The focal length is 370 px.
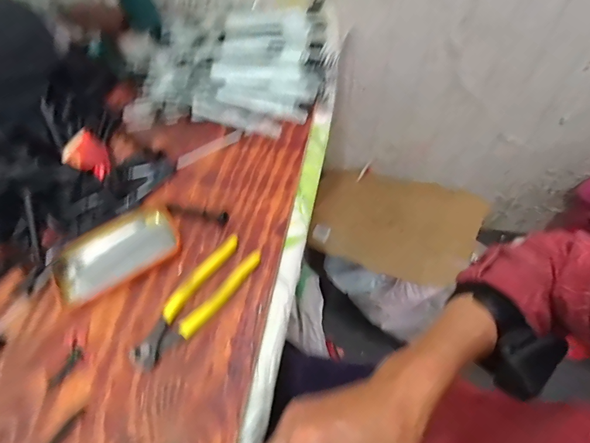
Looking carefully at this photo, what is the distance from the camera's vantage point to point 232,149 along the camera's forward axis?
0.533m

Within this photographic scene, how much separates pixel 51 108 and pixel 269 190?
34.2cm

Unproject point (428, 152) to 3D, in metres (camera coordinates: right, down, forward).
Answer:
(0.370, -0.193, 1.016)

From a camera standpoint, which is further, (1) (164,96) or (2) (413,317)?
(2) (413,317)

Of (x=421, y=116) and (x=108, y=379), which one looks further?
(x=421, y=116)

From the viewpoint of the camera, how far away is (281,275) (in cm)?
44.3

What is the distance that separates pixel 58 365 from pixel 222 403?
0.590 feet

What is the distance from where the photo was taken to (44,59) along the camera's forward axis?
62.8 cm

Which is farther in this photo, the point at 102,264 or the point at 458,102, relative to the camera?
the point at 458,102

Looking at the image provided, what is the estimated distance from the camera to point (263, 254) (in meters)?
0.441

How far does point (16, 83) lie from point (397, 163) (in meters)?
0.889

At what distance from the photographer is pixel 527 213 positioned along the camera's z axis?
1.248 meters

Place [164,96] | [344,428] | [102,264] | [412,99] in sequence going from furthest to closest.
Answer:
[412,99] → [164,96] → [102,264] → [344,428]

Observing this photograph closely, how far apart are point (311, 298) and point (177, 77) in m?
0.614

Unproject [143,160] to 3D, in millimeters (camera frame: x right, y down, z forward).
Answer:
(-210, -84, 505)

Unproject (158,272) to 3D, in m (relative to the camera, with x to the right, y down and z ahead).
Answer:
(-0.163, 0.061, 0.437)

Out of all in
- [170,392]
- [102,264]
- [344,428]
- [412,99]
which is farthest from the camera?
[412,99]

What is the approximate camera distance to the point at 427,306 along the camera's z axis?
921 mm

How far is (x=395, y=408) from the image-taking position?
0.799ft

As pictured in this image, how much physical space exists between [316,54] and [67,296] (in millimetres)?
522

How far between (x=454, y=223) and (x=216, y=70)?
632 millimetres

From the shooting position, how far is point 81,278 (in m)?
0.426

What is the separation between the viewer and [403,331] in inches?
40.52
